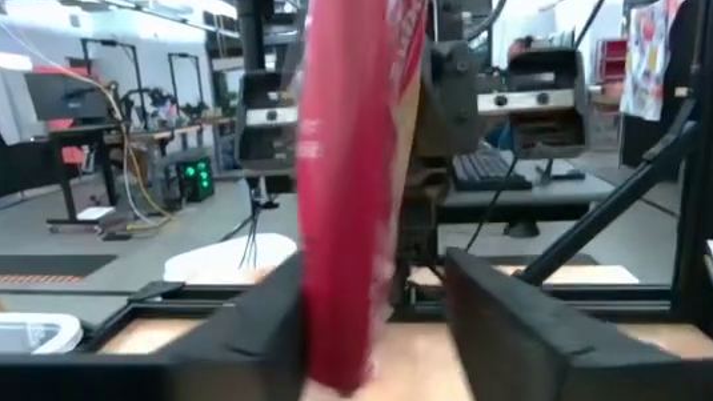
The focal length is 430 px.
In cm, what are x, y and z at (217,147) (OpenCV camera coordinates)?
(-181.2, -69.6, 558.0)

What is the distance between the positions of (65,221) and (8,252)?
616 mm

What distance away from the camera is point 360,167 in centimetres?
7.7

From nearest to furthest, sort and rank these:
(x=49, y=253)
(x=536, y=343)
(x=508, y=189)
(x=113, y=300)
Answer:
1. (x=536, y=343)
2. (x=508, y=189)
3. (x=113, y=300)
4. (x=49, y=253)

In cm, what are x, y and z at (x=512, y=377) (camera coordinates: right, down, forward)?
(2.6, 3.0, 7.4)

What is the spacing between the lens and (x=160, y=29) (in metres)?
5.306

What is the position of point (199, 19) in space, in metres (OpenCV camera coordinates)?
(-2.014, -2.320, 5.433)

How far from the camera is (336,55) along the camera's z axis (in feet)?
0.246

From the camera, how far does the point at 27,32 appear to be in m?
4.933

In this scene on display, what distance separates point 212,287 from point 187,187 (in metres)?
4.572

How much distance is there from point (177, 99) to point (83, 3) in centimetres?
155.8

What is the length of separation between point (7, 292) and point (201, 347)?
11.659 ft

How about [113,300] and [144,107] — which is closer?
[113,300]

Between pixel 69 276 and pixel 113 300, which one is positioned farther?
pixel 69 276

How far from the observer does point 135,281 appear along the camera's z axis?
277.8 cm

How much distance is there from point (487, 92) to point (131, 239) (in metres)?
3.990

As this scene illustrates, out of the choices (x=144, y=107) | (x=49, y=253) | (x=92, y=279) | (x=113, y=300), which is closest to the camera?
(x=113, y=300)

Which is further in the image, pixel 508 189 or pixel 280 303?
pixel 508 189

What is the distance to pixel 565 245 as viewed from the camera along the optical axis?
1.692ft

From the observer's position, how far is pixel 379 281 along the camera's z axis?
0.085 m

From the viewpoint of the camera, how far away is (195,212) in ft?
14.315

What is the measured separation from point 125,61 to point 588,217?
5743 mm

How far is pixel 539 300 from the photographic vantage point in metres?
0.076
